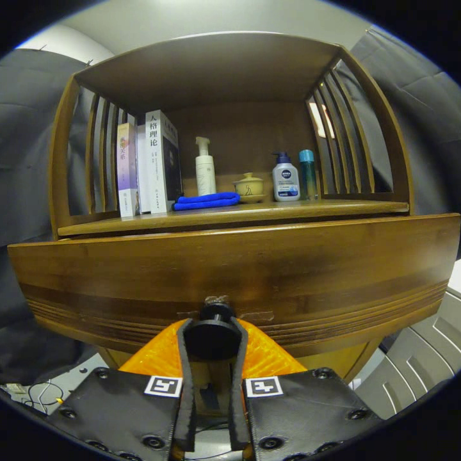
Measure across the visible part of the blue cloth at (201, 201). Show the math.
Real size ~ 13.4 cm
Opposite edges: (174, 204), (239, 197)
Size in pixels = sqrt((239 - 174)**2 + (204 - 197)**2) = 65 px
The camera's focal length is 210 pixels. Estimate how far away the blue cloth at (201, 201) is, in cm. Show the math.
Distance from the camera = focal length * real size / size in pixels = 210 * 13.4 / 65 = 43.3 cm
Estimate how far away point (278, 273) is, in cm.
15.1
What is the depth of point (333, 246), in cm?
14.5
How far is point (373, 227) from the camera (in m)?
0.137
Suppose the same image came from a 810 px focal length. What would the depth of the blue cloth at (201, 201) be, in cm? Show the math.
Distance from the camera = focal length * real size / size in pixels = 810 * 13.4 / 65 = 167.0 cm
